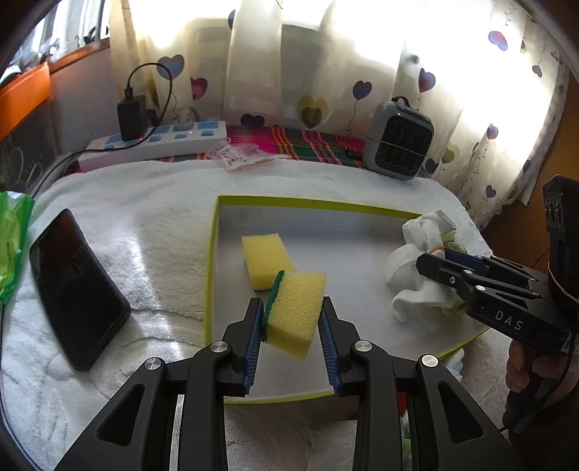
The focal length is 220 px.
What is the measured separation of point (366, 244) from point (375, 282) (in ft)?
0.142

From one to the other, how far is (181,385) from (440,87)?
0.628m

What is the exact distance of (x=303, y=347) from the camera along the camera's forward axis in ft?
0.327

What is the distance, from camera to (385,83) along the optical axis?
1.045ft

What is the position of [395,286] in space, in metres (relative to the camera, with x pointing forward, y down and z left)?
(0.186, 0.037, -0.098)

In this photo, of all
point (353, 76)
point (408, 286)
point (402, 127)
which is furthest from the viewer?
point (353, 76)

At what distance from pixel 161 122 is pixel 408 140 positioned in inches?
16.66

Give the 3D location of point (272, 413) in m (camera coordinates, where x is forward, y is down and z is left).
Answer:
(0.114, 0.107, 0.011)

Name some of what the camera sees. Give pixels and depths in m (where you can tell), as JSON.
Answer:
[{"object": "power strip", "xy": [156, 143], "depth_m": 0.253}, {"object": "shallow green-rimmed tray", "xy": [214, 232], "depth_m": 0.152}, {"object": "white towel", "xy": [145, 225], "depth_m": 0.174}, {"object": "green plastic bag", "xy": [13, 236]}, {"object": "black phone", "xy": [72, 286]}, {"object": "white roll", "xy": [409, 265], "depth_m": 0.171}]

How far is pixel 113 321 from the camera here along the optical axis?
0.113 metres

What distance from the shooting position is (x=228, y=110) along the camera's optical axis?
33.8 centimetres

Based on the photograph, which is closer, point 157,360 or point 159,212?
point 157,360

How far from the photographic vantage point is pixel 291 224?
7.84 inches

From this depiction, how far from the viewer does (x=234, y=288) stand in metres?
0.159

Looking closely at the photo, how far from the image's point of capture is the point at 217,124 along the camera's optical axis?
312 mm

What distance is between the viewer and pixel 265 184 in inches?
9.67

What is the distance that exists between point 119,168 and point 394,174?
427 millimetres

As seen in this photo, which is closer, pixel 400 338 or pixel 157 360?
pixel 157 360
